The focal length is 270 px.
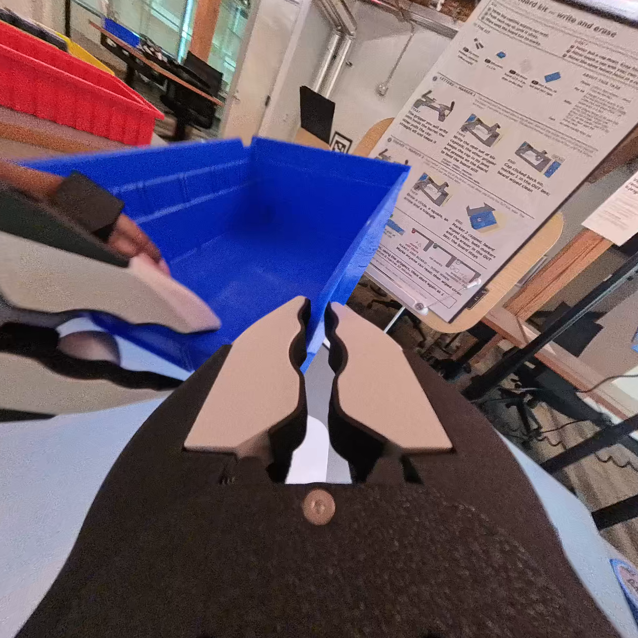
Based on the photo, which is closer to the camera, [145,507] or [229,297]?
[145,507]

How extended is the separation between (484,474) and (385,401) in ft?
0.09

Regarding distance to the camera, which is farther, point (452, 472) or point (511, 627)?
point (452, 472)

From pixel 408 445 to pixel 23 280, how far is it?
0.473ft

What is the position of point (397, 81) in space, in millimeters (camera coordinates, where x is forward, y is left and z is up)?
(4025, -1182, 3565)

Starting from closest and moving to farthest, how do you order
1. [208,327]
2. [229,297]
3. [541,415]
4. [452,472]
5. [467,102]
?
[452,472], [208,327], [229,297], [467,102], [541,415]

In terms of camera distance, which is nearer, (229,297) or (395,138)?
(229,297)

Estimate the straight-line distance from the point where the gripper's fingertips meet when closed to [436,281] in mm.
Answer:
334

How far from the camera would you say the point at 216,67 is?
4751 millimetres

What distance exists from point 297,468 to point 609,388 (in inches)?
88.05

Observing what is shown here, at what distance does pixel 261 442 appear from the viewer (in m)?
0.07

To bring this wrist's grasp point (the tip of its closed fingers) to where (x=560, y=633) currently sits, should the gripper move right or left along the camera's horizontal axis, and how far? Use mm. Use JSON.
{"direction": "right", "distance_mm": 33}

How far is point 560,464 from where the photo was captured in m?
0.60

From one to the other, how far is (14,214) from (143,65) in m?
3.92

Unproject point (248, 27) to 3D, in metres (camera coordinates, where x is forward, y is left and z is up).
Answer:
(4.385, 1.157, 4.776)

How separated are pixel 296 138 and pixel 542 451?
10.520 ft

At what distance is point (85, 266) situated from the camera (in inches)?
4.23

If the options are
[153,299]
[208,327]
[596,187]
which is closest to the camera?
[153,299]

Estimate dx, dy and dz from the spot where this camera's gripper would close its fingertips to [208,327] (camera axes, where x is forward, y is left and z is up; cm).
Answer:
(0.6, 6.1, -1.3)

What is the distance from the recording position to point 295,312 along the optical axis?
0.12 metres

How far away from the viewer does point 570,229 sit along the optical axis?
4.52 m

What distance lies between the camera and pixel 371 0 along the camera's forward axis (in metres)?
3.65

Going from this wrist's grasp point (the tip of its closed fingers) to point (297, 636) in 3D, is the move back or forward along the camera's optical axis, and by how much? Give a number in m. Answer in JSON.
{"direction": "back", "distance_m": 0.108}

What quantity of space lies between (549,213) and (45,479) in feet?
1.98

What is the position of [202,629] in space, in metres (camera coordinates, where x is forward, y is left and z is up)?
(0.037, 0.016, -0.043)

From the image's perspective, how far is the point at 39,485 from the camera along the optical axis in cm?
18.8

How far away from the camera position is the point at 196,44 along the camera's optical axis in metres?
3.37
